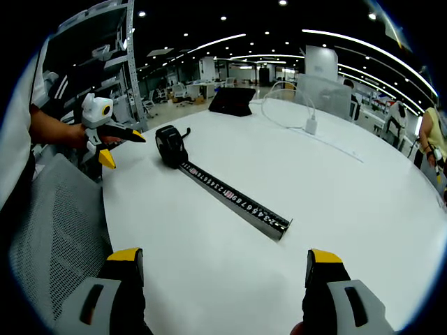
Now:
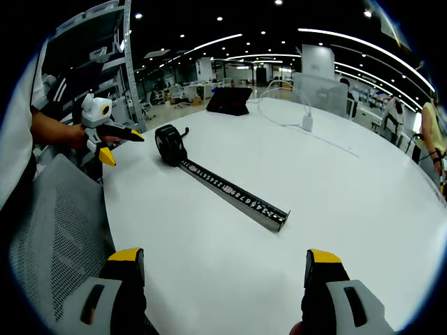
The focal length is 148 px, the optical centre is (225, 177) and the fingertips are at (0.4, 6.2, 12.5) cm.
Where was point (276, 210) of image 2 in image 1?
[277, 218]
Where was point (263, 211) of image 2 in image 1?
[265, 219]
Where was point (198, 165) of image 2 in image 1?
[198, 168]
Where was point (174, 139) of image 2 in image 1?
[175, 141]
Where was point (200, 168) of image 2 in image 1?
[200, 171]
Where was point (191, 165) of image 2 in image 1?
[192, 167]
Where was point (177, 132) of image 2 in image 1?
[178, 134]
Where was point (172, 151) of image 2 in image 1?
[173, 153]
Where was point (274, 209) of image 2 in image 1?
[276, 217]
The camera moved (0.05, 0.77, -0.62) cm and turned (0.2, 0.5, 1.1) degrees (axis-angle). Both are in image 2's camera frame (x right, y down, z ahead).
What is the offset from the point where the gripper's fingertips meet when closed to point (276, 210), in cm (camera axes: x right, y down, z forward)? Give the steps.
In image 1: (277, 218)
Lens distortion: small
Without the rotation = (277, 218) rotated by (-0.2, -0.5, -1.1) degrees = (276, 217)
Disparity in y = 217 - 210 = 7 px, too small to triangulate
Estimated depth ≈ 18.7 cm
Right of the camera ≈ 6.7 cm
Down from the camera ≈ 4.4 cm
Offset = (right, down, depth) - fingertips = (6.7, 4.4, 18.7) - (0.4, 6.2, 12.5) = (6.3, -1.8, 6.2) cm
Between the fingers? no
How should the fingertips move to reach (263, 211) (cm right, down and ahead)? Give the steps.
In image 1: (265, 219)
Lens distortion: small
Without the rotation = (265, 219) rotated by (-0.2, -0.5, -1.1) degrees = (264, 219)
Disparity in y = 219 - 211 = 8 px, too small to triangulate
Estimated depth ≈ 19.0 cm
Right of the camera ≈ 5.1 cm
Down from the camera ≈ 4.6 cm
Offset = (right, down, depth) - fingertips = (5.1, 4.6, 19.0) - (0.4, 6.2, 12.5) = (4.7, -1.6, 6.5) cm
Between the fingers? no
